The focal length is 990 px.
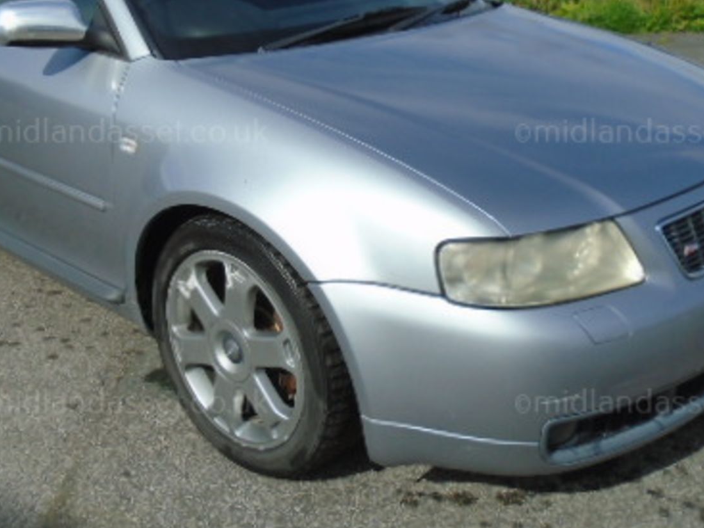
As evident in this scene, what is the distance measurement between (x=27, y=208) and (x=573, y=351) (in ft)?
6.28

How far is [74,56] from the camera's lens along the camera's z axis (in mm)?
2950

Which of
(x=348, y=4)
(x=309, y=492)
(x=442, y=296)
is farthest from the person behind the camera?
(x=348, y=4)

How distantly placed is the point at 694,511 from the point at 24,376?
2.06m

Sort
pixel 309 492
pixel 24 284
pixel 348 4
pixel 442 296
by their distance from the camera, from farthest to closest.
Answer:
pixel 24 284 → pixel 348 4 → pixel 309 492 → pixel 442 296

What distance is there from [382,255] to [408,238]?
7cm

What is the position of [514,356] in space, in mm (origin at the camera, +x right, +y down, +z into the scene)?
(350, 199, 2176)

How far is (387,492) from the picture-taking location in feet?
8.67

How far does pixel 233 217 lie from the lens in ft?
8.30

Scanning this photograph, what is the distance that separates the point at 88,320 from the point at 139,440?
0.86 metres

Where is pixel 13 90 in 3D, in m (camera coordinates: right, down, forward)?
(-1.10, -0.56, 3.11)

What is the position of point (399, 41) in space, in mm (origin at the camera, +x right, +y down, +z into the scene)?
(151, -707, 3098)

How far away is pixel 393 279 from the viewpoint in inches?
88.0

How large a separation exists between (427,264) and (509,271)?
0.18 metres

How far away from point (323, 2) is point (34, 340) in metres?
1.55

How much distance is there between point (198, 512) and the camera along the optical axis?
2556 mm

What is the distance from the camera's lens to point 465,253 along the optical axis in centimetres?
219

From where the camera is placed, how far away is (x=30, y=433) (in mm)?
2904

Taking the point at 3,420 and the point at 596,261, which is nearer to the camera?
the point at 596,261

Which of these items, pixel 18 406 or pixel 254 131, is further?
pixel 18 406

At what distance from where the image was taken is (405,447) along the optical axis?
93.9 inches

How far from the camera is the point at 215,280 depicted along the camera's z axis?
108 inches

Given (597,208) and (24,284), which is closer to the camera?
(597,208)
